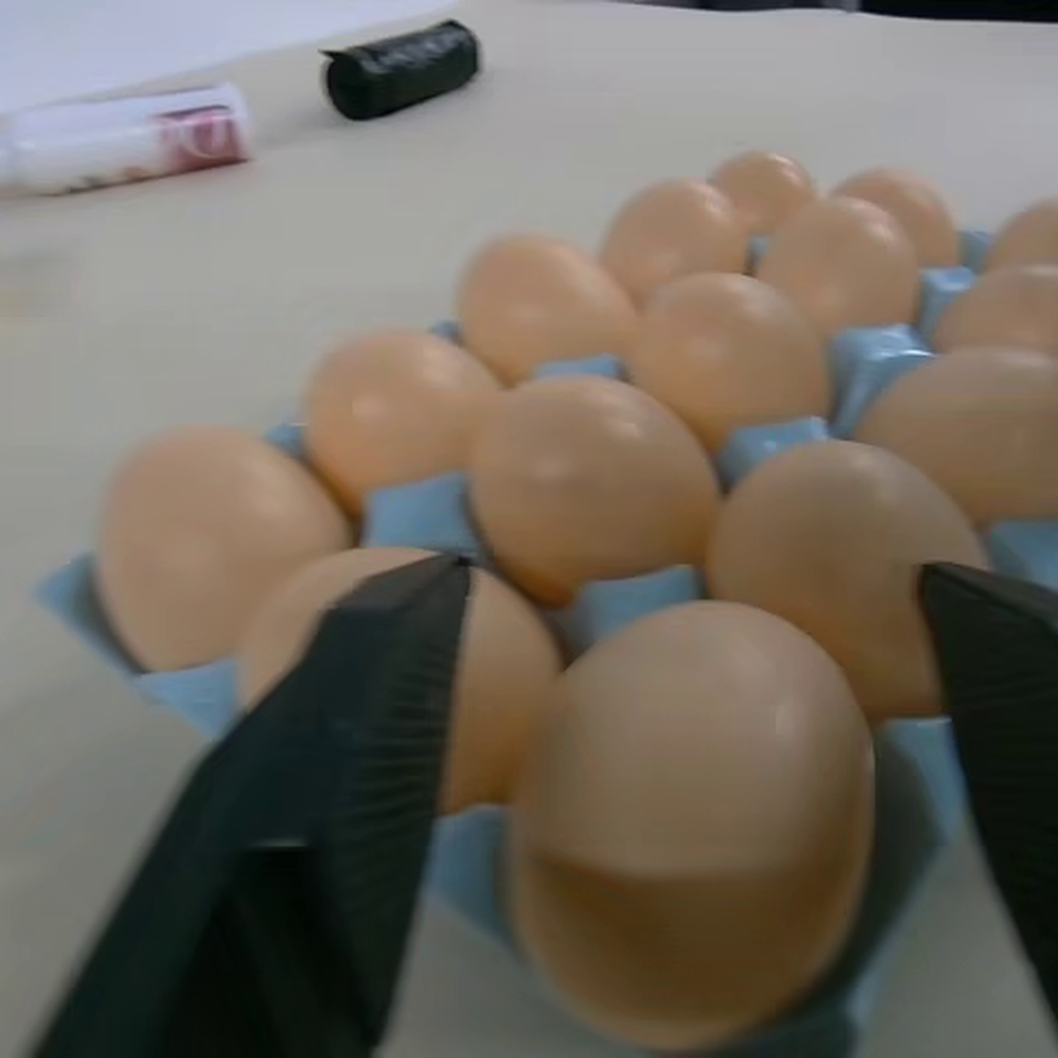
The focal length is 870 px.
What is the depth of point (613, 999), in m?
0.086
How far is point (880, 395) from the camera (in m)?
0.175
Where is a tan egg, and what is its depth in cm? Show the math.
Pixel: (695, 810)
Opposite edges: (530, 761), (857, 892)
Apparent span = √((857 − 530)² + (892 − 761)²) = 352 px
Actual span ≈ 3.8 cm
Distance from the camera = focal length × actual span / apparent span = 870 × 3.8 / 352 = 9.4 cm
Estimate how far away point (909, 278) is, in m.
0.209
